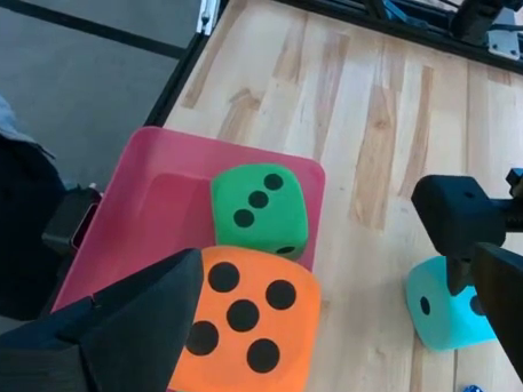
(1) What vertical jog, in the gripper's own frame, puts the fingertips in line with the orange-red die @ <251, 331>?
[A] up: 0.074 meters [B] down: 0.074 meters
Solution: [B]
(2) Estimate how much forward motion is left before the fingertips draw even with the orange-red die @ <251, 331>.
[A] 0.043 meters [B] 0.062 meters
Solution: [B]
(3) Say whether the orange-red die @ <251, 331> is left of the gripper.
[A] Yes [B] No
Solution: [A]
